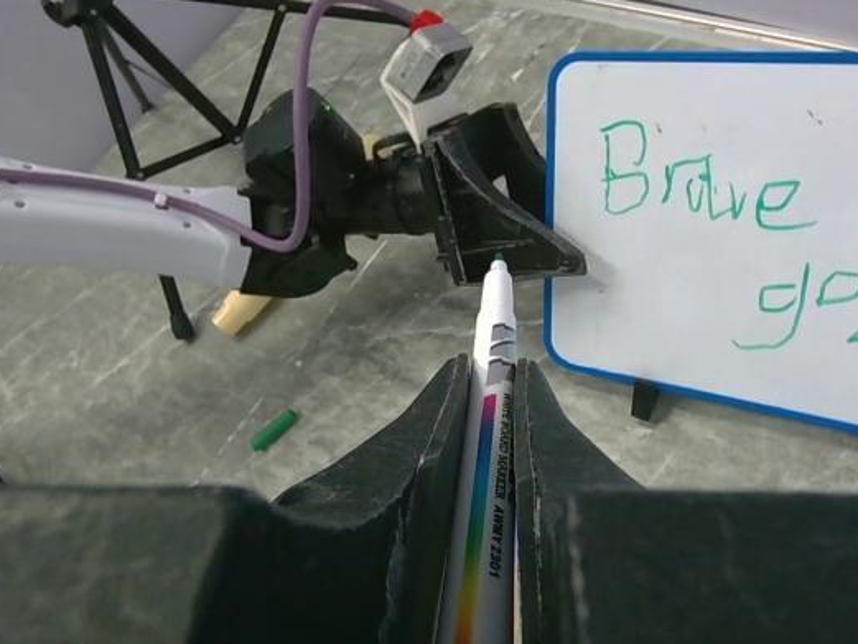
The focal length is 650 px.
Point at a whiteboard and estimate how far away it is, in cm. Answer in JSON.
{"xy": [797, 224], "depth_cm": 36.2}
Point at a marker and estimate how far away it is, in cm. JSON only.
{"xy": [476, 620], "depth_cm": 8.3}
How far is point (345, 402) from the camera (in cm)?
53.7
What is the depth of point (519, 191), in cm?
46.5
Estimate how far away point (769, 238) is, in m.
0.370
